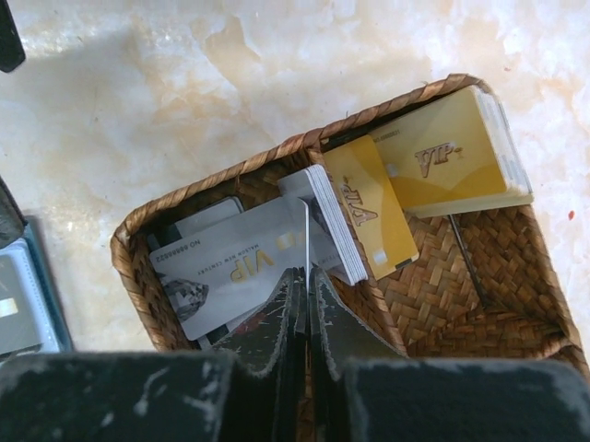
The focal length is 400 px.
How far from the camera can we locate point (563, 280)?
0.298 metres

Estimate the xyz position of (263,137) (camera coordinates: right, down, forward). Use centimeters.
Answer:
(-1.9, -5.2, 24.9)

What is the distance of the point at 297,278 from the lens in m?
0.132

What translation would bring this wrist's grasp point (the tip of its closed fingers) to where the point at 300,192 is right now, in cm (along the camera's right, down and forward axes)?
(-0.2, -3.5, 5.0)

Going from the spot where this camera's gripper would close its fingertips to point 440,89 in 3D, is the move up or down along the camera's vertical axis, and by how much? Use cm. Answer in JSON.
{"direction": "up", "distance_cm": 8.4}

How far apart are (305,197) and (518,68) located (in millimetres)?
211

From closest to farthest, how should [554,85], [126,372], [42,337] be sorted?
[126,372] < [42,337] < [554,85]

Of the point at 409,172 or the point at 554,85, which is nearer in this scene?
the point at 409,172

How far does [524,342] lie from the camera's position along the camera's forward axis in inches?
8.56

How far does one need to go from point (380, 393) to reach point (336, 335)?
2.15 inches

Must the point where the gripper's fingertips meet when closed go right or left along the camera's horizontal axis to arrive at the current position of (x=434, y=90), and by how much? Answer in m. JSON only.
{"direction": "right", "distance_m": 0.061}

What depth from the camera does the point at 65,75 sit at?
0.226 m

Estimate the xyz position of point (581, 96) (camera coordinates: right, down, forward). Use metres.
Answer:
(0.223, -0.098, 0.296)

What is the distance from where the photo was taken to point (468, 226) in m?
0.261

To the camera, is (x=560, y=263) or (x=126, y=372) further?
(x=560, y=263)

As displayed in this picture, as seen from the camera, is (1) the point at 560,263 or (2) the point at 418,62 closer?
(2) the point at 418,62

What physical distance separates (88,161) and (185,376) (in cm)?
22.8

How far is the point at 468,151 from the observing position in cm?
19.5

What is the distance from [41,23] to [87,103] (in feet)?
0.155

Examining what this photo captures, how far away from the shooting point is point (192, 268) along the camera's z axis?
8.89 inches

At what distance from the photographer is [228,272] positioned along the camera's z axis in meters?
0.231

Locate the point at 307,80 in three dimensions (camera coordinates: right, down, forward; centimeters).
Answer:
(0.8, -8.9, 25.3)

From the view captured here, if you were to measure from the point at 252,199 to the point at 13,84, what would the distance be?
0.141 meters

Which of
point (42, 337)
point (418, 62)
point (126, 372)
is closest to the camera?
point (126, 372)

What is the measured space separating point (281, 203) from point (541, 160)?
20.5 centimetres

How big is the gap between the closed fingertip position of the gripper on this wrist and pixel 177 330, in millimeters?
92

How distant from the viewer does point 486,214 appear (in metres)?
0.240
